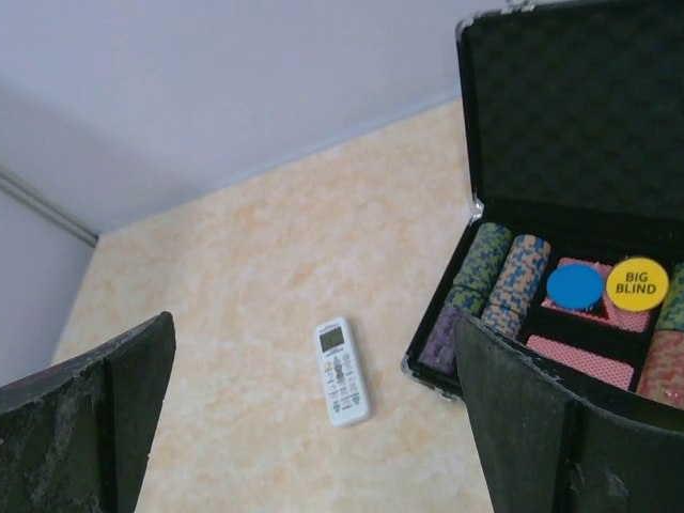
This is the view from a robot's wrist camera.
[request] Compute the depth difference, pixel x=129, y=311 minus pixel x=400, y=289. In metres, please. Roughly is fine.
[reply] 0.24
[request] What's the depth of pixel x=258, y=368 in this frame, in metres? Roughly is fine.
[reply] 0.62
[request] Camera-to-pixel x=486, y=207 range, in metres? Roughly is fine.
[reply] 0.54
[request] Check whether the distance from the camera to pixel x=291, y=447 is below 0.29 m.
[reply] no
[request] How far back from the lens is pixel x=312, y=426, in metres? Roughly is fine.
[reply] 0.54
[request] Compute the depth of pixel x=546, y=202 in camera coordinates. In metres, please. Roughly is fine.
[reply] 0.51
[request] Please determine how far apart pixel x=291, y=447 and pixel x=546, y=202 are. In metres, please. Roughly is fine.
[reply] 0.40
